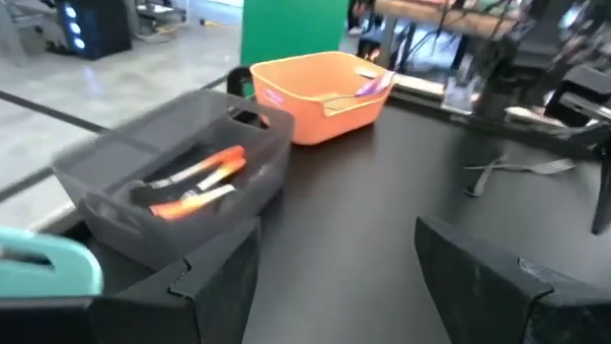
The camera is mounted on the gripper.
* **foreground pick, pixel 293,313 vs the grey fork at 542,168:** pixel 293,313
* **camera depth of pixel 73,20:** 2663 millimetres
* **lens-to-pixel 206,109 distance:** 401 millimetres
